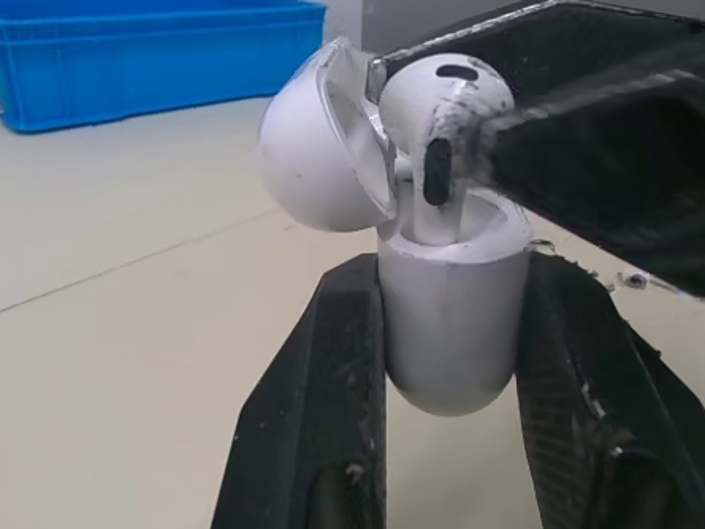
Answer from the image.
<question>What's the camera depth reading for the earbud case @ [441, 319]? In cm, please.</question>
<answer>It's about 7.5 cm away.</answer>
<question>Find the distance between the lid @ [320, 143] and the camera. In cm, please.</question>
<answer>It's about 6.8 cm away.</answer>
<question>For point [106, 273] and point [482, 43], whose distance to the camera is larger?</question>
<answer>Point [106, 273] is deeper.</answer>
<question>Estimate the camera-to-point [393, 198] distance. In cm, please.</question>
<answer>I'd estimate 7.3 cm.</answer>
